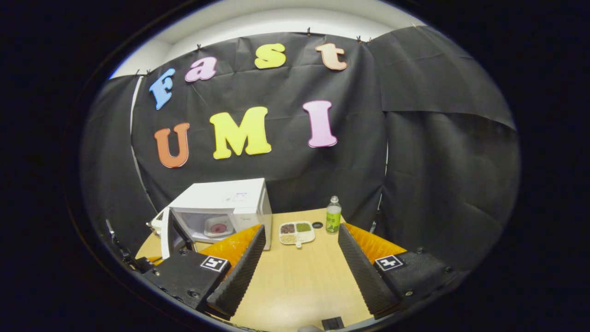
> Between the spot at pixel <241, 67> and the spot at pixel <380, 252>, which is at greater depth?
The spot at pixel <241, 67>
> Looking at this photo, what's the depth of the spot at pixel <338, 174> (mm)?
905 mm
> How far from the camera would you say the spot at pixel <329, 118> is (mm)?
797 mm
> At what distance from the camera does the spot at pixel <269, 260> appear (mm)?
474 mm
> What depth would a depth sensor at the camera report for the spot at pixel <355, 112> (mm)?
792 mm
